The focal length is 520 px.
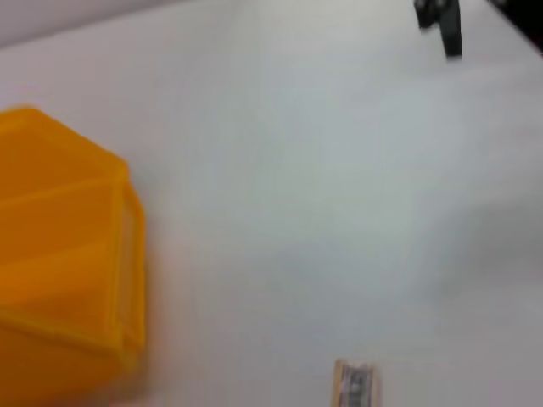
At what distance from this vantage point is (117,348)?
0.247 metres

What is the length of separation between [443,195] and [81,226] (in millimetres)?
245

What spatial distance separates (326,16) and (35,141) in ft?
1.117

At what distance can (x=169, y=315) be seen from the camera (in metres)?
0.327

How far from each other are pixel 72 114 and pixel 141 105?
70mm

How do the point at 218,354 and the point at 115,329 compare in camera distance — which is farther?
the point at 218,354

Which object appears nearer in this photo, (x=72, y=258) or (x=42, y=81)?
(x=72, y=258)

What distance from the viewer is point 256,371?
29.0 centimetres

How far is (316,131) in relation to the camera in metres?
0.417

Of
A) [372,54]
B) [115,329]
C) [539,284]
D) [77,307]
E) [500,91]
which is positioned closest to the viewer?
[115,329]

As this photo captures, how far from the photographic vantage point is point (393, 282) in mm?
311

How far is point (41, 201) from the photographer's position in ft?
1.100

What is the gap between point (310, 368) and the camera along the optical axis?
11.24 inches

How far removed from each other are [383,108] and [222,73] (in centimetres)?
16.6

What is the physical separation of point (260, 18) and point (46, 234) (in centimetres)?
33.3

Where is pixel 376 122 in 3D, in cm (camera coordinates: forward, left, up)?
(41.1, -8.8, 6.6)

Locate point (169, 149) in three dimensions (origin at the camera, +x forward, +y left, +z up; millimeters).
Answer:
(438, 82, 47)

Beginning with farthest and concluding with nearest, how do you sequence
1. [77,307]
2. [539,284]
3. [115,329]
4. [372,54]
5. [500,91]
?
[372,54]
[500,91]
[77,307]
[539,284]
[115,329]

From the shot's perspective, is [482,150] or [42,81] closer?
[482,150]

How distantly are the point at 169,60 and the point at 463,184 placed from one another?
326mm

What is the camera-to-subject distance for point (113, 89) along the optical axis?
1.698 ft

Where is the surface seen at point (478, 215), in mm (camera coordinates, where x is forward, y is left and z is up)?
(331, -135, -7)

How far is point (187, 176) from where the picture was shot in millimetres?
411
